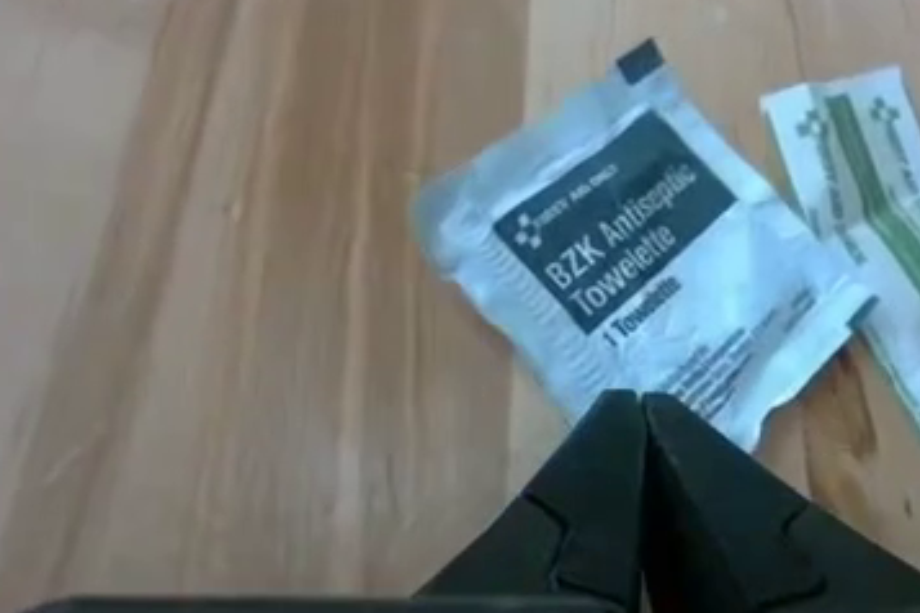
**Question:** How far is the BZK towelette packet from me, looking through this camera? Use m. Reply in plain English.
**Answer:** The depth is 0.122 meters.

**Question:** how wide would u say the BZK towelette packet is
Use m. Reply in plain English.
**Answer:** 0.056 meters, roughly.

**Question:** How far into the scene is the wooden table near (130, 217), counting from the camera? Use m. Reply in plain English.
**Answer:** The depth is 0.104 meters.

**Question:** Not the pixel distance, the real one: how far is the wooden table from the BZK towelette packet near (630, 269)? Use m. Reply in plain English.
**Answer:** Roughly 0.066 meters.

